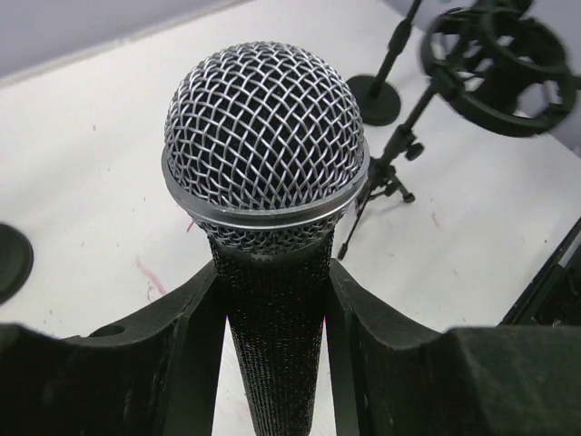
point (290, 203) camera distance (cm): 8.0
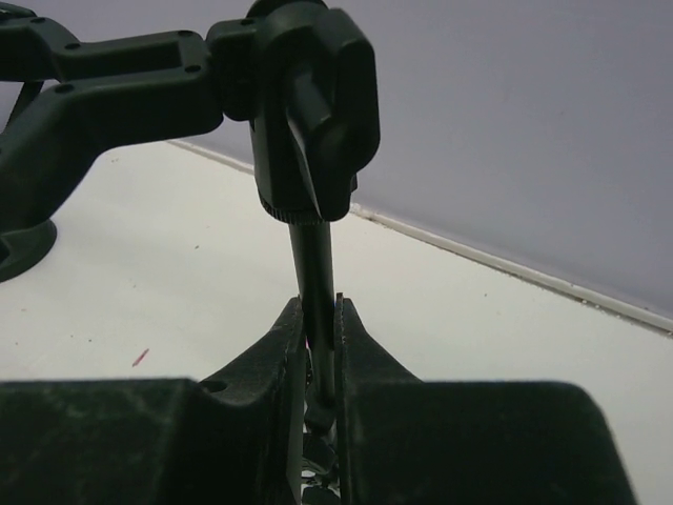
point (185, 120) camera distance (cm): 8.5
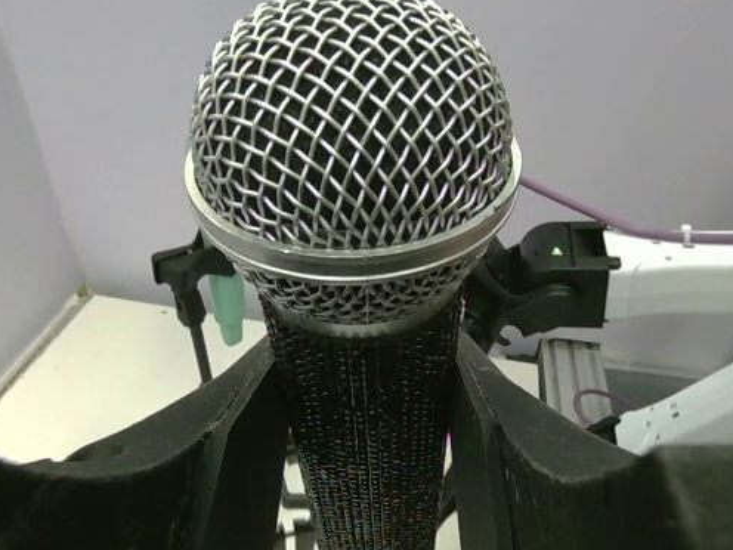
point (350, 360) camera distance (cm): 10.2
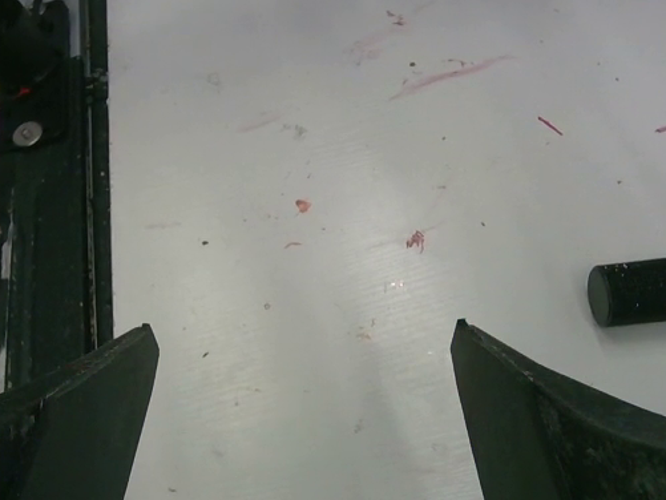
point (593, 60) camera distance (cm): 43.8
